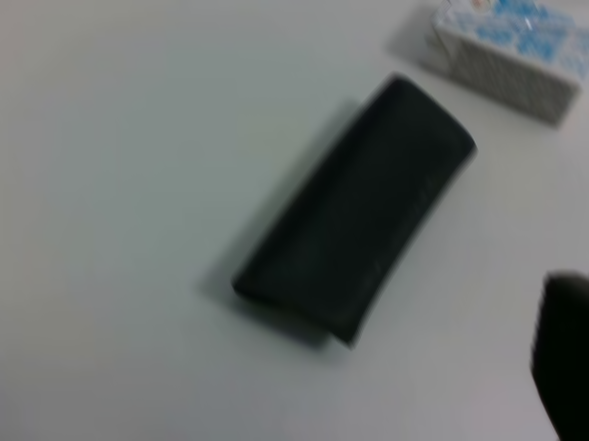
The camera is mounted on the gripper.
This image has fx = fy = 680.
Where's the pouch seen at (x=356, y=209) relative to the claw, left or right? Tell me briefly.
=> Right, I think.
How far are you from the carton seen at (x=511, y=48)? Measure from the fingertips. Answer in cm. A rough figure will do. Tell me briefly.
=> Around 39 cm, I'd say.
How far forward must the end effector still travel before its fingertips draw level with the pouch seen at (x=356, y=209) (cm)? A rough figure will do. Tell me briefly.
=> It's 25 cm.
